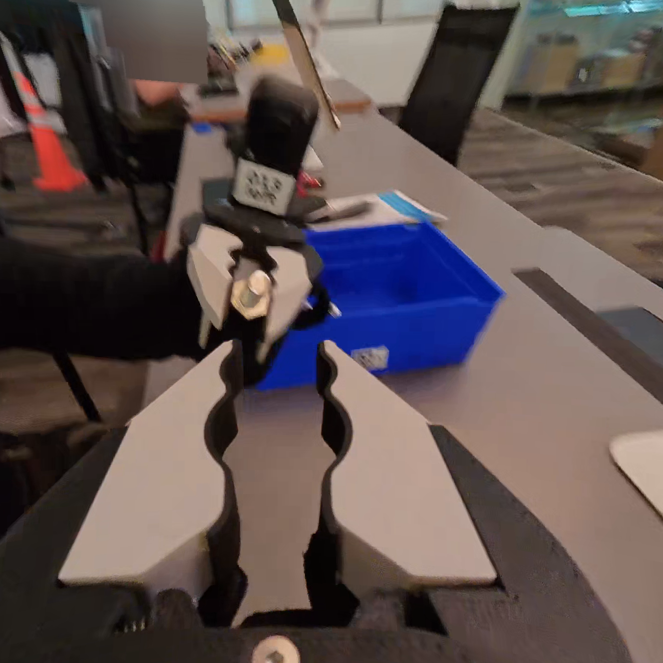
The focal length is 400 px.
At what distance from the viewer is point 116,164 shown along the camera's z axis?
195.5cm

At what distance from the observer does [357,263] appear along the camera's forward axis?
0.627 metres

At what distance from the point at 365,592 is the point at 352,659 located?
25 mm

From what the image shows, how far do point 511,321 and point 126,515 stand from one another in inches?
24.24

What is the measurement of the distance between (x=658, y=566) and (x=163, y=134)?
2.306 meters

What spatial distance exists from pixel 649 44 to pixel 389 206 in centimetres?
529.9

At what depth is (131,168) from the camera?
6.822 feet

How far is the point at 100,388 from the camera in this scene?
1.412 meters

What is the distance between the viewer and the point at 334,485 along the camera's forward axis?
7.6 cm

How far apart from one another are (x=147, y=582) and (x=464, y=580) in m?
0.049

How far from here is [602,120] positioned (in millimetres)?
4486

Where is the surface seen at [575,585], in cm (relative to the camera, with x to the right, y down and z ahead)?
(3.7, 4.0, 6.3)

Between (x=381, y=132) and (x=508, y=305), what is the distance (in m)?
1.089

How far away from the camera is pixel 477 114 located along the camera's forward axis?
4998 millimetres

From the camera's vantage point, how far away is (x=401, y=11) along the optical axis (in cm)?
480.4

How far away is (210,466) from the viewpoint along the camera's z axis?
7.6cm

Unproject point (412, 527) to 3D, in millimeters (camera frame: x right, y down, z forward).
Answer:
(14, 35, 69)

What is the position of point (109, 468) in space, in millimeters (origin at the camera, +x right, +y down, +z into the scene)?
(-45, 28, 73)
